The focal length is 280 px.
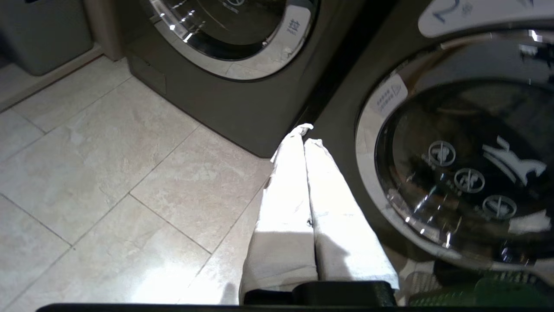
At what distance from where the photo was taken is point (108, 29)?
0.962 m

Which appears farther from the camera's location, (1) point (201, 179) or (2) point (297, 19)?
(1) point (201, 179)

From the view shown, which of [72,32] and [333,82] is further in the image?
[72,32]

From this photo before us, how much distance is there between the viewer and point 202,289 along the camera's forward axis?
0.865 m

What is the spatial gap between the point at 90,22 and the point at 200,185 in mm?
692

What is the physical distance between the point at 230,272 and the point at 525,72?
886 mm

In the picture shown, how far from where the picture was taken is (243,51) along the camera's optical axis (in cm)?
74.2

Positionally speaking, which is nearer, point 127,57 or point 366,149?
point 366,149

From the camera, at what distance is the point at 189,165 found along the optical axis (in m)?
1.034

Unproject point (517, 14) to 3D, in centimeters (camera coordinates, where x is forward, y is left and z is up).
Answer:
(42.4, -36.6, 22.1)

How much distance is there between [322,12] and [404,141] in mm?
367

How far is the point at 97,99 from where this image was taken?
104.6 cm

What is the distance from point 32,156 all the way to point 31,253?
0.312 m

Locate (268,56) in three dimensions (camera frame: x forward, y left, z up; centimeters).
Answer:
(69.8, 2.1, 25.8)

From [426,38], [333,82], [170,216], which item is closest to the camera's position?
[426,38]

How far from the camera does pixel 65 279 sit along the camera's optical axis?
78.3 centimetres

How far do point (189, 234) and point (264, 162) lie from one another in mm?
388

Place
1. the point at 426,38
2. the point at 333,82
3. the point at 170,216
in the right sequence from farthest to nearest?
the point at 170,216
the point at 333,82
the point at 426,38

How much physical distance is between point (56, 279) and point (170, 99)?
0.667 metres

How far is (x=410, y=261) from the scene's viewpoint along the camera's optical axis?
1109 millimetres

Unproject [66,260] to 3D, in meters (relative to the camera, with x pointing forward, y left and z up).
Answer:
(0.803, 0.606, -0.290)

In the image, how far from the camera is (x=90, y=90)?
1.053 meters

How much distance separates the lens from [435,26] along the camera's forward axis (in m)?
0.491
